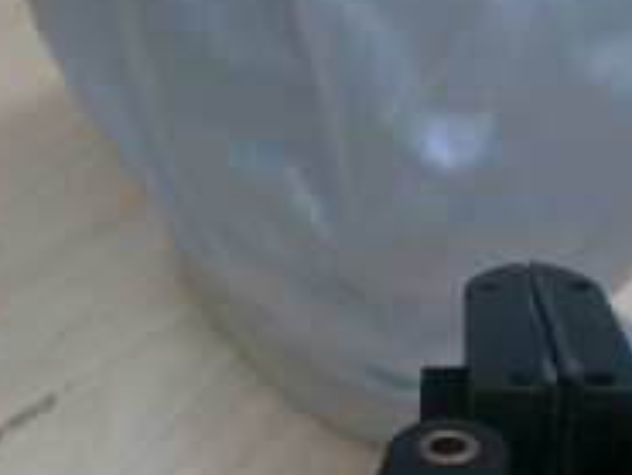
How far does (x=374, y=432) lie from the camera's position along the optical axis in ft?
0.89

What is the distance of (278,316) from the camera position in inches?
7.48

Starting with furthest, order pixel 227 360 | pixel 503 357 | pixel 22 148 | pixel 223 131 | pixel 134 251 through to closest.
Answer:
pixel 22 148 > pixel 134 251 > pixel 227 360 > pixel 223 131 > pixel 503 357

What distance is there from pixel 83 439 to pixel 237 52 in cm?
19.6

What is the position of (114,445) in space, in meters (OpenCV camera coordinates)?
(-0.072, 0.077, 0.284)

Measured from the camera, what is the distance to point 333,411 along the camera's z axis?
0.889ft

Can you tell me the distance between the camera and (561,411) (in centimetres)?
7.6

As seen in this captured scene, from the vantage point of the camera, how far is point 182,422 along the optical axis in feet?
0.95

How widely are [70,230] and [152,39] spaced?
22.4 centimetres

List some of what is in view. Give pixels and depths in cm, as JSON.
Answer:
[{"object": "bag", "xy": [473, 73], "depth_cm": 11.0}]

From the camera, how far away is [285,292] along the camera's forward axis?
178 millimetres

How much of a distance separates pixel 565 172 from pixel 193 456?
0.20 metres

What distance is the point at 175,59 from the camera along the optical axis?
15.1cm

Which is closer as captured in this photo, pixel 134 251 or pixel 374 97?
pixel 374 97

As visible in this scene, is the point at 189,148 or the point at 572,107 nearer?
the point at 572,107

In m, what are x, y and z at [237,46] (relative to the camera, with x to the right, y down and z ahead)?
(-0.013, -0.033, 0.137)

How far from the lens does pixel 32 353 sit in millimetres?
313

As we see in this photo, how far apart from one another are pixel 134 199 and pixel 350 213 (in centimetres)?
25.1
